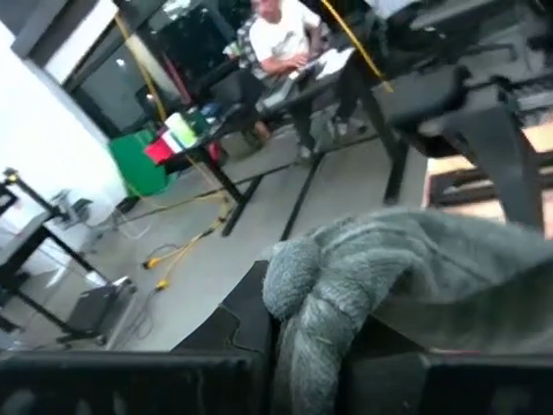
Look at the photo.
- pixel (197, 68) distance to camera: 3.69 meters
- pixel (484, 66) camera depth: 2.67 meters
- pixel (264, 82) vs pixel (84, 82) farther: Pixel (84, 82)
- distance to pixel (163, 186) minus distance to pixel (199, 47): 0.72 meters
